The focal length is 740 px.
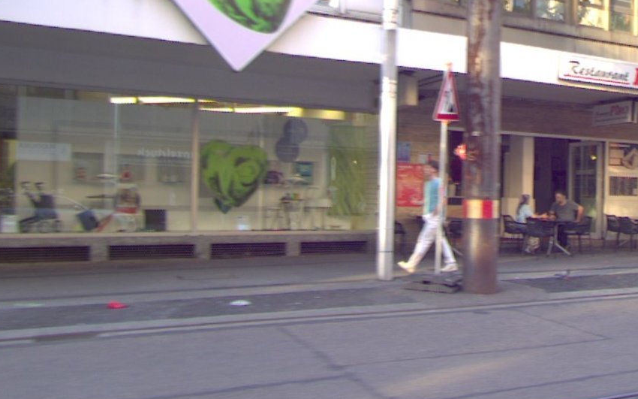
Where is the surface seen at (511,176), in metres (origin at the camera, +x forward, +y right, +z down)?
(16.45, 4.38, -0.50)

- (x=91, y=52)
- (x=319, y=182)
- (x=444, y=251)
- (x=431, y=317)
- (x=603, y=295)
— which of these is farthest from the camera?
(x=319, y=182)

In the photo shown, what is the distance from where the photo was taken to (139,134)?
47.2ft

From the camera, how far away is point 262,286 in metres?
10.5

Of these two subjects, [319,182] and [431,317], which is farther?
[319,182]

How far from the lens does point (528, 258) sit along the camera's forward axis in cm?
1379

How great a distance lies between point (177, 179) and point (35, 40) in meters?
3.32

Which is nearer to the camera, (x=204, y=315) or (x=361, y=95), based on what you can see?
(x=204, y=315)

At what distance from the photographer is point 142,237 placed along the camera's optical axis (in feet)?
44.7

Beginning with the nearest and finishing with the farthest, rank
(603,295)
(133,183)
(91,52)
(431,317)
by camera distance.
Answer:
(431,317) → (603,295) → (91,52) → (133,183)

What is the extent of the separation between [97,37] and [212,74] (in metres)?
2.45

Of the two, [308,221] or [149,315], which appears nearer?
[149,315]

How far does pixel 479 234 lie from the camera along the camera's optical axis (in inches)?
399

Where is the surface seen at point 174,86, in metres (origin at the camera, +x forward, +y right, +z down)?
(13.75, -2.44, -1.90)

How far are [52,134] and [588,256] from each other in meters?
10.0

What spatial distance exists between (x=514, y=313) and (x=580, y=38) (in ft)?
33.4

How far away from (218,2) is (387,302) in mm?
4813

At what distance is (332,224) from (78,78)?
5115 millimetres

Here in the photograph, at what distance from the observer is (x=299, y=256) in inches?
542

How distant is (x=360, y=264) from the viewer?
12794mm

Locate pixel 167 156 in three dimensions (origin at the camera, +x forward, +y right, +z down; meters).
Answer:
(14.61, -2.72, -0.77)

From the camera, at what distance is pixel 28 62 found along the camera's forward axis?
42.7 ft

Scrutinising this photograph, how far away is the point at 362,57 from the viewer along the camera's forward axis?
39.0 ft
